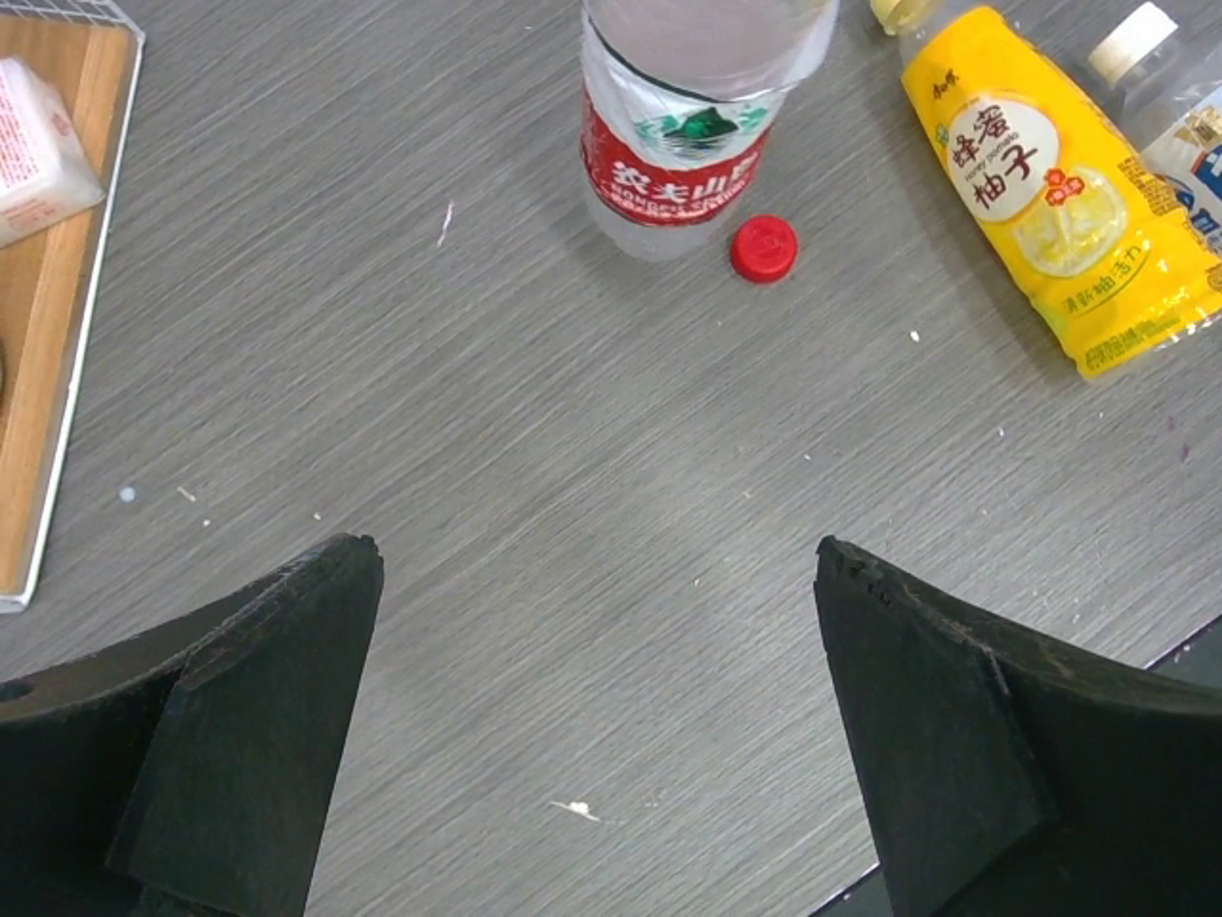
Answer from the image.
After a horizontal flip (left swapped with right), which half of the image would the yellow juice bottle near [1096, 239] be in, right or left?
left
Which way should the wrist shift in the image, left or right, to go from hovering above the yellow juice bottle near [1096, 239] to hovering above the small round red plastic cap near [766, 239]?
left
